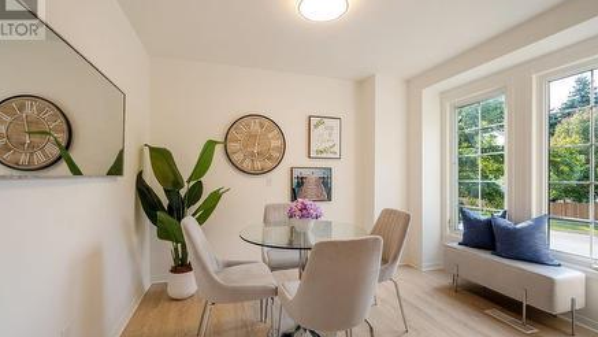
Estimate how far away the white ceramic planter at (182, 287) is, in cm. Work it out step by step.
Endpoints: (166, 285), (197, 285)
Real size ≈ 29.1 cm
Apparent size = 197 - 166 = 31 px
Focal length ≈ 280 px
Distance from the camera = focal length * real size / apparent size = 280 * 29.1 / 31 = 262.8 cm
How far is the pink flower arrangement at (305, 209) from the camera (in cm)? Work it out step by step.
Endpoints: (287, 211), (323, 212)
Real size ≈ 27.8 cm
Apparent size = sqrt((323 - 287)^2 + (212 - 211)^2) = 36 px
Distance from the camera = focal length * real size / apparent size = 280 * 27.8 / 36 = 216.2 cm
